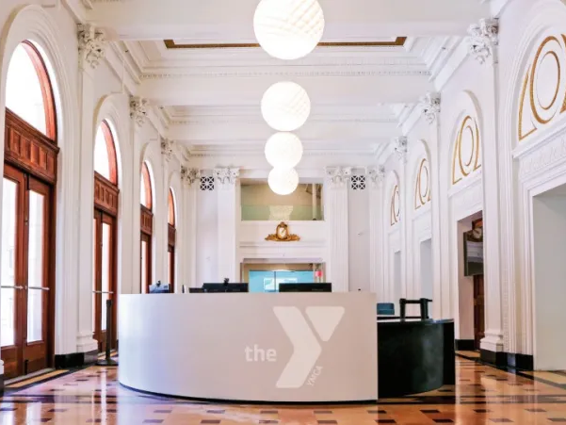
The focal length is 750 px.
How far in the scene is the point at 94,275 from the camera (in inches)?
457

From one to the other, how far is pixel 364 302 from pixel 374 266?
589 inches

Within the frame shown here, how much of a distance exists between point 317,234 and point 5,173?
14.4 m

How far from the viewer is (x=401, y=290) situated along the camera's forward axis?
18.5 meters

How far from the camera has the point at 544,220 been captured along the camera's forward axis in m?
8.83

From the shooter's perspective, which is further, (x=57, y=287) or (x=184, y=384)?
(x=57, y=287)

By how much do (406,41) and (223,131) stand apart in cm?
634

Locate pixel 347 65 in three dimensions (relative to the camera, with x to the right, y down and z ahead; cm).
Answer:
(117, -264, 1352)

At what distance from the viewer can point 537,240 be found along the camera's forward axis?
28.9 ft

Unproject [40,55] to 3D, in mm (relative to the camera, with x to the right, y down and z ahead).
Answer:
(-2847, -1851, 8947)

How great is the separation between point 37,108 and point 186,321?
3983mm

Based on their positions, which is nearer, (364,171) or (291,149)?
(291,149)

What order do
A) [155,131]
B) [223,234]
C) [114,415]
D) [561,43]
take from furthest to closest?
[223,234] > [155,131] > [561,43] > [114,415]

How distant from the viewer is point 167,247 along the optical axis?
17869 millimetres

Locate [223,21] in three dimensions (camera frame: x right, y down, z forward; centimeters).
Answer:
(-80, -258, 1019)

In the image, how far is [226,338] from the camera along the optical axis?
626 cm

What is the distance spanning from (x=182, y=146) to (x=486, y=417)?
15.4 metres

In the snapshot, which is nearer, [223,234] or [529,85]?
[529,85]

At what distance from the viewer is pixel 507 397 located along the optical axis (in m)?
6.55

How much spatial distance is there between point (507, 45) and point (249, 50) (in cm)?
495

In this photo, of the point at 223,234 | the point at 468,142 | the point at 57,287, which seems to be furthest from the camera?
the point at 223,234

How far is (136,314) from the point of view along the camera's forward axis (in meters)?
7.02

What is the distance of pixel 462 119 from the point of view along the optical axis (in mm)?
12229
